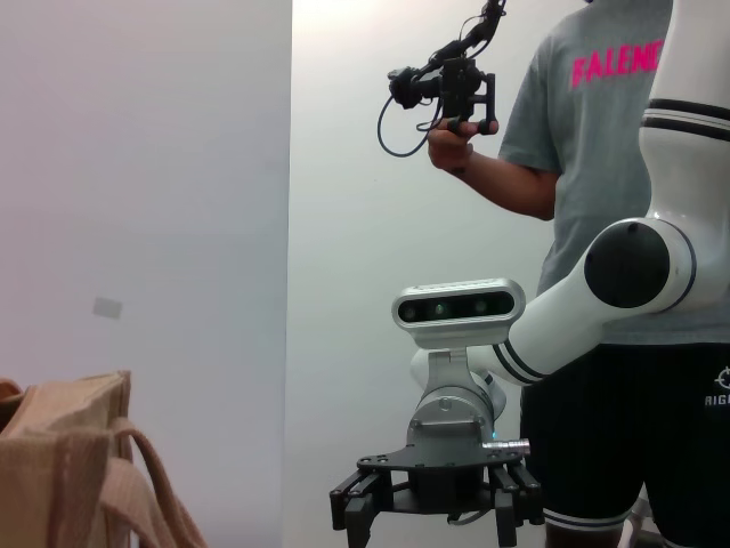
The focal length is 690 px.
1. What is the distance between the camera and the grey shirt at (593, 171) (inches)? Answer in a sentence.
In camera coordinates, the grey shirt at (593, 171) has a depth of 36.6 inches.
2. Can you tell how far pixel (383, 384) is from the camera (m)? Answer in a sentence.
The estimated depth of pixel (383, 384) from the camera is 2.211 metres.
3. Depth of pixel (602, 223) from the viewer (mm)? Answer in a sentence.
Looking through the camera, pixel (602, 223) is about 920 millimetres away.
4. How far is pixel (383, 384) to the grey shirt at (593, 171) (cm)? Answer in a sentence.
Taking depth into account, pixel (383, 384) and the grey shirt at (593, 171) are 138.8 centimetres apart.
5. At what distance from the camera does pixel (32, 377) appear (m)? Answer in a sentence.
The depth of pixel (32, 377) is 0.804 metres.
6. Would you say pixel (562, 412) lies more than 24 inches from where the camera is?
Yes
